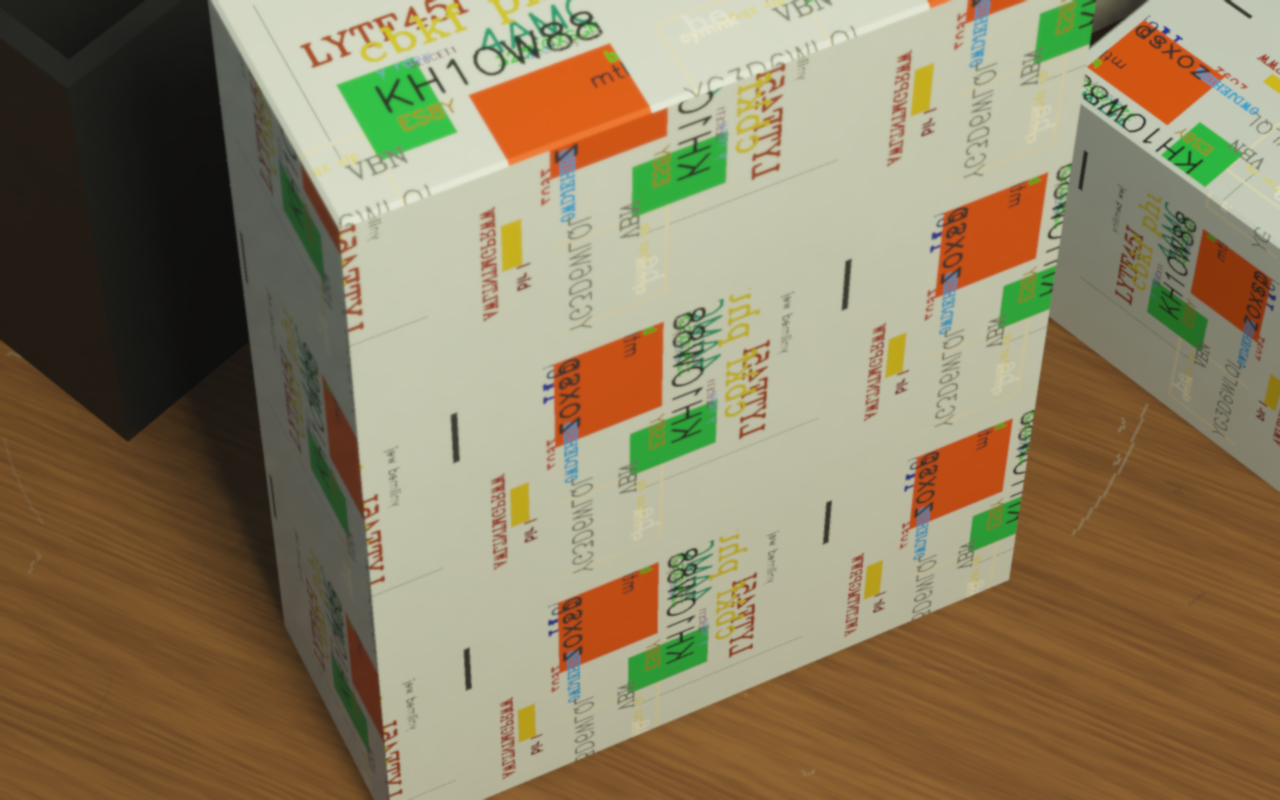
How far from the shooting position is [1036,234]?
2.472 feet

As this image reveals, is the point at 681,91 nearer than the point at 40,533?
Yes

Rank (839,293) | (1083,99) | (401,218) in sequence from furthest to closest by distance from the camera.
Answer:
1. (1083,99)
2. (839,293)
3. (401,218)

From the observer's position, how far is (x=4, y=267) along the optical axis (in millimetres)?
861

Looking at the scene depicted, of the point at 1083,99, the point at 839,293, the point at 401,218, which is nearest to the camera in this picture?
the point at 401,218

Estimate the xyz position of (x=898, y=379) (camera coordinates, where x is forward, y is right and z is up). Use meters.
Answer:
(0.771, 0.050, 0.004)

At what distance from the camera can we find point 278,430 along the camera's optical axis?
77.1 centimetres

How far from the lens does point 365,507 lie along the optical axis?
28.36 inches

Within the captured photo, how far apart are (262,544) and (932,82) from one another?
0.225 meters

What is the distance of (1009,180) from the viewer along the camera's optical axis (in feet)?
2.410

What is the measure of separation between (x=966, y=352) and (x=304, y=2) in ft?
0.535

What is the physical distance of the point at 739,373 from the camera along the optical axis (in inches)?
29.26

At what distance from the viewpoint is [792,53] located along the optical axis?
26.58 inches

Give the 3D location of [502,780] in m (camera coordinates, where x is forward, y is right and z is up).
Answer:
(0.821, -0.028, -0.078)

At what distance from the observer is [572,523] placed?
757mm

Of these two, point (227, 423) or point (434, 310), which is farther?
point (227, 423)

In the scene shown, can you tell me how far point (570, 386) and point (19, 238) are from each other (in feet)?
0.571

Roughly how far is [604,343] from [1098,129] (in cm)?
16.5

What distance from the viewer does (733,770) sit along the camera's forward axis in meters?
0.829

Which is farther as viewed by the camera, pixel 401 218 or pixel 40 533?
pixel 40 533

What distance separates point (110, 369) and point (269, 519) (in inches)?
1.85

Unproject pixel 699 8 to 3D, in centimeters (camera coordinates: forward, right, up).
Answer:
(68.1, 1.0, 6.6)

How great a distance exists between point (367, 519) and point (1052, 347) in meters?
0.222
